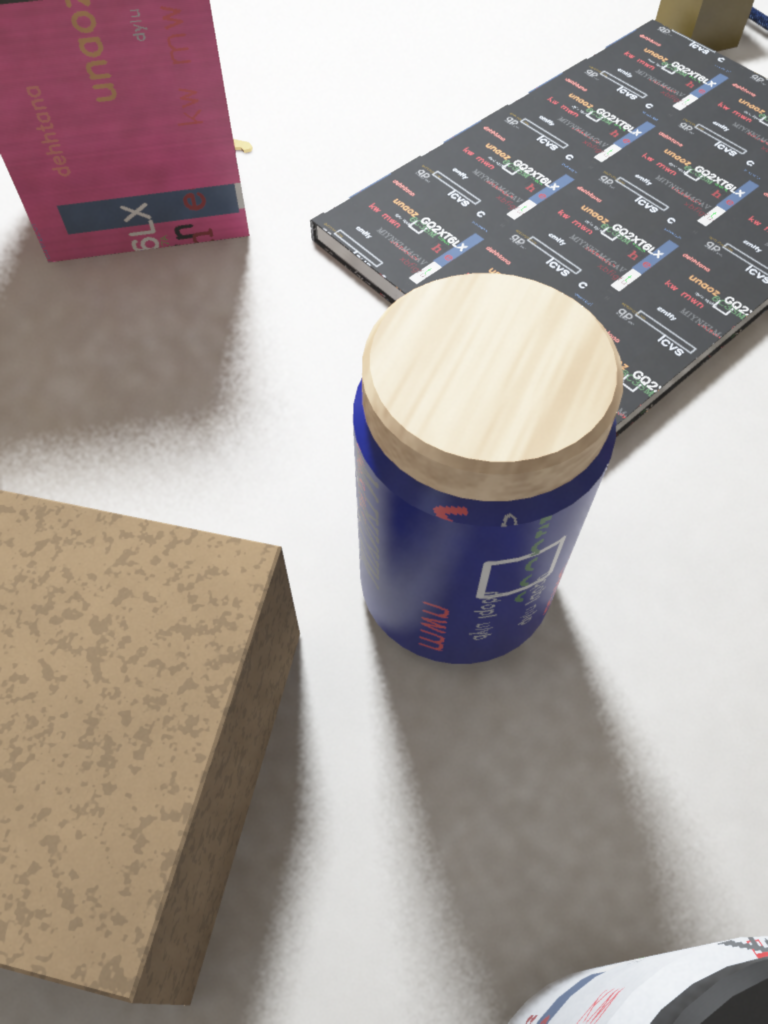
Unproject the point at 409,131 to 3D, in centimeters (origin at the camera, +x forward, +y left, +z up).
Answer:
(42.6, -1.3, 19.5)

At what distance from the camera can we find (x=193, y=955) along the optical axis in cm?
21.9

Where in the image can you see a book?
[594, 204]

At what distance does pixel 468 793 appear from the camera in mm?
256

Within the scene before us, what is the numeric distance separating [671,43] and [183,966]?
1.580ft

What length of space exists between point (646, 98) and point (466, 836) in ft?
1.205

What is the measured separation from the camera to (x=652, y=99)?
0.420m

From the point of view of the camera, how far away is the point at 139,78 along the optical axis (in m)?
0.313

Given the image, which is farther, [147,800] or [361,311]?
[361,311]

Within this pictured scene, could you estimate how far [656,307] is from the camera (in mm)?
345

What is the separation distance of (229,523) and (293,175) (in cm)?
19.8

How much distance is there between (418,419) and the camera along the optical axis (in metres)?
0.186

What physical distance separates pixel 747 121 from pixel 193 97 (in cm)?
27.1

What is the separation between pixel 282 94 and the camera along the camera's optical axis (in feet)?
1.450

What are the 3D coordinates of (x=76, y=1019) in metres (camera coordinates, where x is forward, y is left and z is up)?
(0.225, 0.083, -0.138)

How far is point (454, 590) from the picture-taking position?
0.225 meters

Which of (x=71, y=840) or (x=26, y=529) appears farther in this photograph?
(x=26, y=529)

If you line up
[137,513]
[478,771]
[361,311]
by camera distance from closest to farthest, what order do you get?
1. [478,771]
2. [137,513]
3. [361,311]
